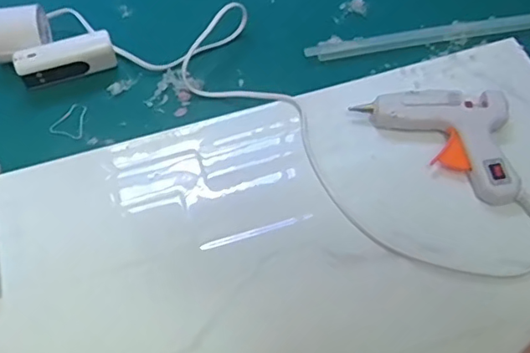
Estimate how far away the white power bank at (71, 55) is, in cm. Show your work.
Opposite edges: (15, 71), (113, 47)
Real size ≈ 10.2 cm
Size in the image = √((113 - 15)² + (71 - 47)²) = 101 px
Focal length ≈ 540 px
Depth = focal length × real size / size in the image = 540 × 10.2 / 101 = 54.5 cm
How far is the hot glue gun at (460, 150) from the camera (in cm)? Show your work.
Opposite edges: (378, 95), (519, 192)
Real size ≈ 15.7 cm
Size in the image = √((519 - 378)² + (192 - 95)²) = 171 px
Depth = focal length × real size / size in the image = 540 × 15.7 / 171 = 49.6 cm
